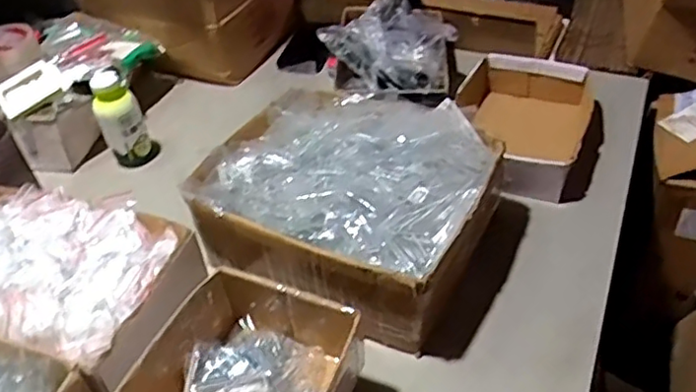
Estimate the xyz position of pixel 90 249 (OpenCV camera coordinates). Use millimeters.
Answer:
(-278, 58, 675)

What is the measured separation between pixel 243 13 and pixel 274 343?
0.606 meters

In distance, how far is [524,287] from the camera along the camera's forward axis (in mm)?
716

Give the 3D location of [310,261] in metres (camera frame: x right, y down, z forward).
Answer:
(-0.040, 0.069, 0.655)

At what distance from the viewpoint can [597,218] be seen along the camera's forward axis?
0.809m

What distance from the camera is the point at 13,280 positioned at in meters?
0.641

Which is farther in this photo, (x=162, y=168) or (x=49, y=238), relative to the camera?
(x=162, y=168)

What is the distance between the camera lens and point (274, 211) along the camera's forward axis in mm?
688

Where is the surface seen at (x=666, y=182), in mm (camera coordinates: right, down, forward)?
(471, -20, 925)

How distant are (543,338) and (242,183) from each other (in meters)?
0.374

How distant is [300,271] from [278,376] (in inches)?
4.77

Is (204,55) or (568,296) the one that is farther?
(204,55)

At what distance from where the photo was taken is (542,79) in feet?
3.078

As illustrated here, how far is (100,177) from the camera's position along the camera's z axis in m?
0.936

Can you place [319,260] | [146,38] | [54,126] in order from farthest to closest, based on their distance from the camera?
[146,38], [54,126], [319,260]

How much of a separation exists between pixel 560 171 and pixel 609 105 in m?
0.193

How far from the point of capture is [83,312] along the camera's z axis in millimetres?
627

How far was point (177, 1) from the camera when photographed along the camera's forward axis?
100.1 cm

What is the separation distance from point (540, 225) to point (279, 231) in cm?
33.5

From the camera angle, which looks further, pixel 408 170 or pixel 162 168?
pixel 162 168

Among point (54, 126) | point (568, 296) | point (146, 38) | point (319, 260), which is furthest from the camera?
point (146, 38)

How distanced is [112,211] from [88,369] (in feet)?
0.629

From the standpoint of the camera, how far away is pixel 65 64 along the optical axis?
94.2cm
